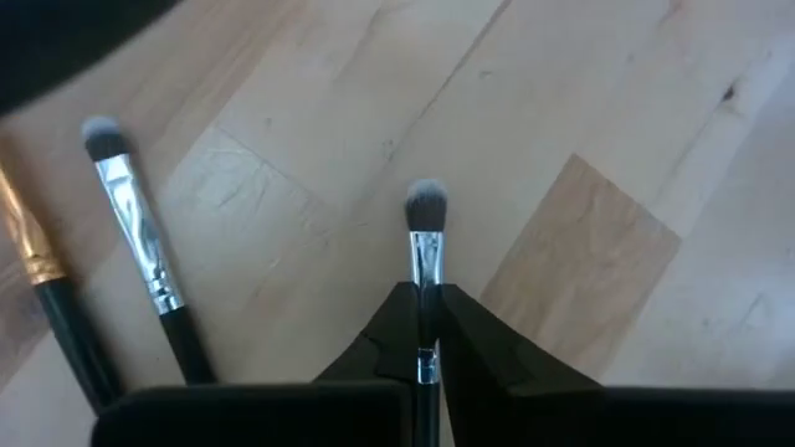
If the photo were rotated a quarter turn clockwise, would the thin paintbrush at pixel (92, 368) end up nearer the bottom or top? Answer: Top.
Reading the image line by line, starting at the top like a page of text, which of the silver ferrule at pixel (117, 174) or the thin paintbrush comes later? Answer: The thin paintbrush.
Suppose the thin paintbrush was the goal and the gripper had been traveling to the left as the camera sees it. Has it overshot or stopped short? Answer: Stopped short.
On which side of the silver ferrule, right or left as the camera sees it, should a brace go so it doesn't tip when the gripper pulls it sideways? Answer: Right.
